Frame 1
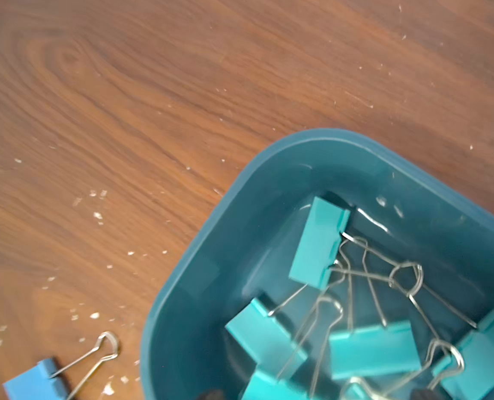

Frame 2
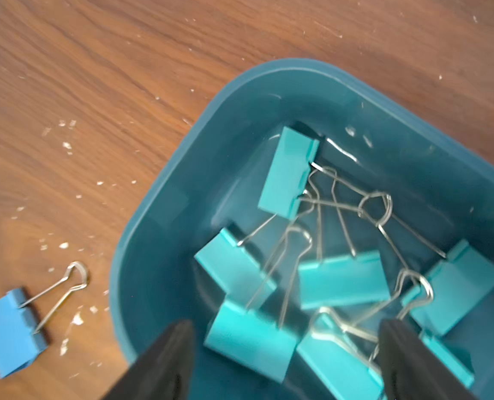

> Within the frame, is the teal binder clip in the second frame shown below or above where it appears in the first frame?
above
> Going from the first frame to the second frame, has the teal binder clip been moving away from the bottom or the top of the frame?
the bottom
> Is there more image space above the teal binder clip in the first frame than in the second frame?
yes
